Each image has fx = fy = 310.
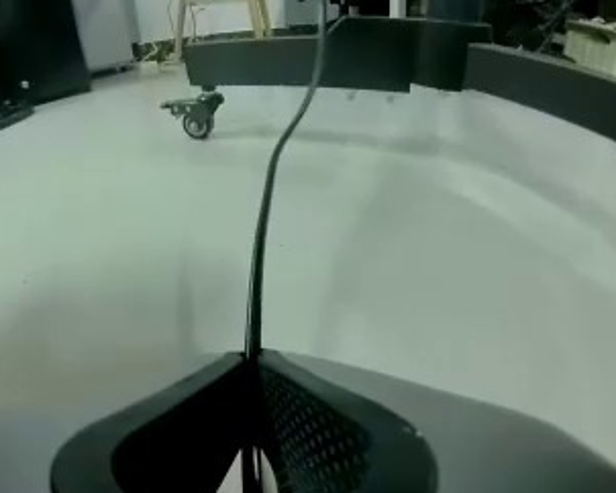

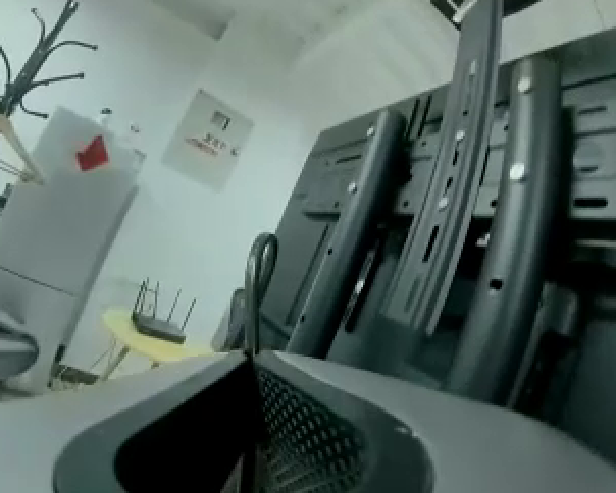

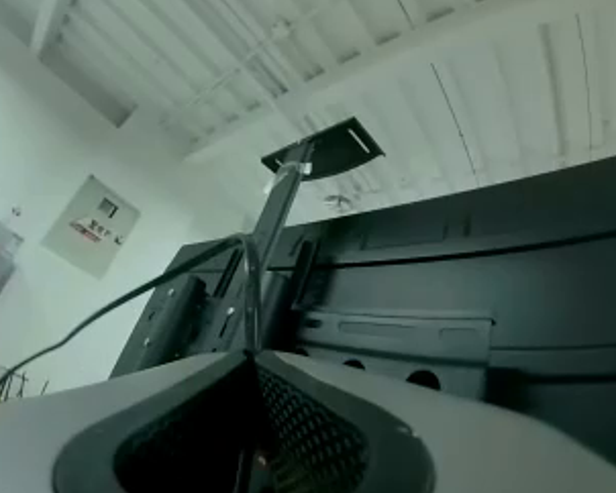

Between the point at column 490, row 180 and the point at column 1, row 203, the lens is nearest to the point at column 1, row 203.
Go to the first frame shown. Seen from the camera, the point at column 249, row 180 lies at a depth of 28.0 cm.
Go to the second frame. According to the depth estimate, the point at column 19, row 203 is 105.3 cm from the camera.
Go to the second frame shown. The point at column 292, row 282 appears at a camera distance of 69.3 cm.
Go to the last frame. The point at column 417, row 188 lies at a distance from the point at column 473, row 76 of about 95.9 cm.
